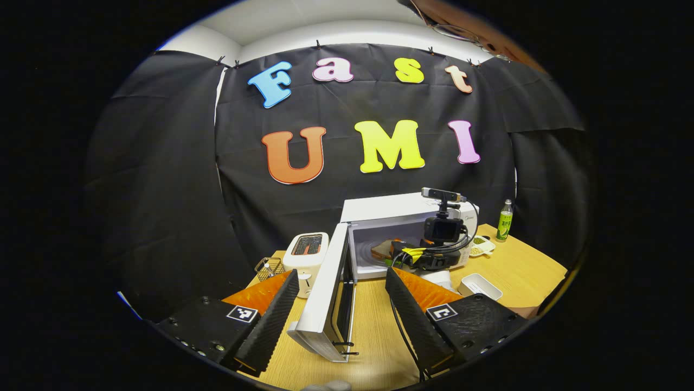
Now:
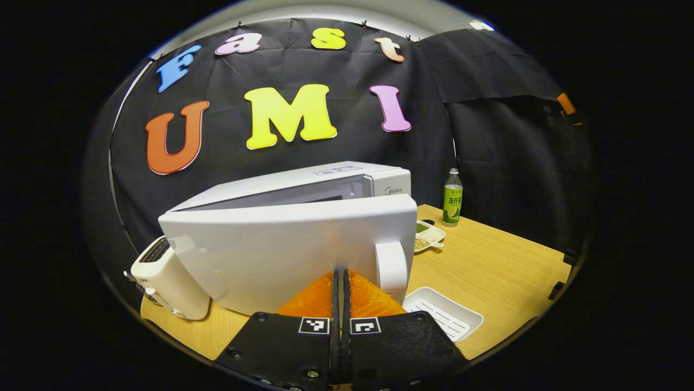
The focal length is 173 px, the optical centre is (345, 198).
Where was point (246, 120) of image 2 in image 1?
[359, 149]
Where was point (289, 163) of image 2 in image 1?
[390, 185]
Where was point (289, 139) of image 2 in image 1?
[391, 167]
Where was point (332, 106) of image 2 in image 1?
[421, 140]
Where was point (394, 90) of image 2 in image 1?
[467, 124]
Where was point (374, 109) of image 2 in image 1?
[452, 143]
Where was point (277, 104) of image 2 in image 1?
[381, 137]
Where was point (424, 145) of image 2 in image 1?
[491, 172]
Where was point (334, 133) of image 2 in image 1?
[423, 164]
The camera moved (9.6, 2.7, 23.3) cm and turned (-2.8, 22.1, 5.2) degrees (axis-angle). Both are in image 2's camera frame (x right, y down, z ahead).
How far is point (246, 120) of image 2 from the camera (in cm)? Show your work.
Same point in image 1: (359, 149)
Lens distortion: too large to triangulate
Estimated depth ≈ 48.4 cm
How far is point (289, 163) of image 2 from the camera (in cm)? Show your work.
Same point in image 1: (390, 185)
Lens distortion: too large to triangulate
Estimated depth ≈ 58.5 cm
